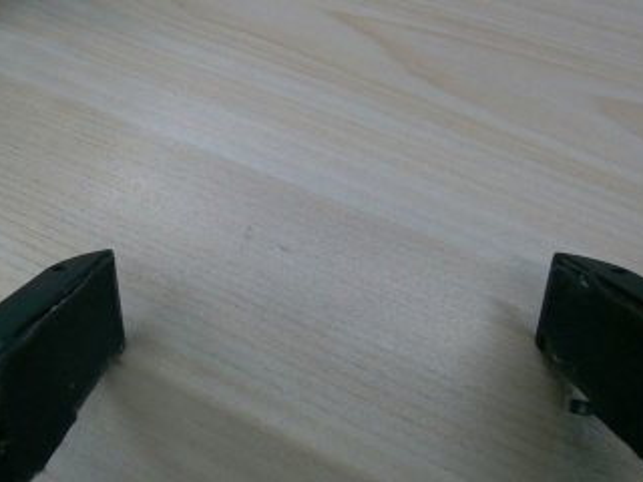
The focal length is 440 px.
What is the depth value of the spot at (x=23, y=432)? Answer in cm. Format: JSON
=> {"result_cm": 5.9}
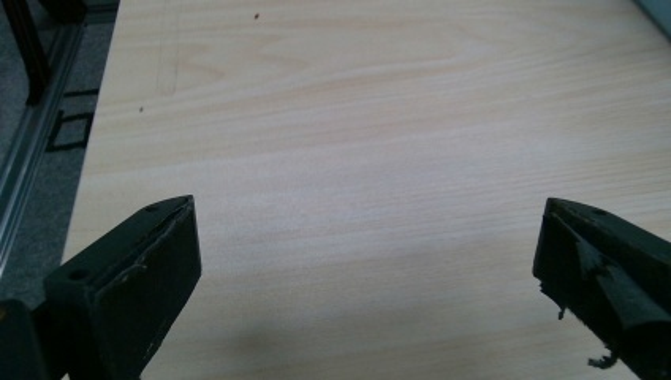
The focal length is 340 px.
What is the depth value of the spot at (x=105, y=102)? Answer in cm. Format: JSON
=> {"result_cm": 16.2}
